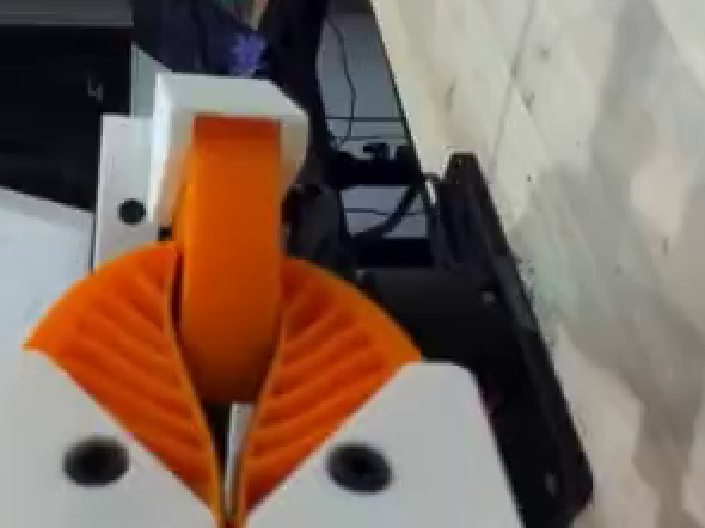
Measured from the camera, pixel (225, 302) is 14 centimeters away.
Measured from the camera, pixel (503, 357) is 43 centimeters away.
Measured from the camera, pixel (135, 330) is 14 centimeters away.
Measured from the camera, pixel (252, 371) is 14 centimeters away.
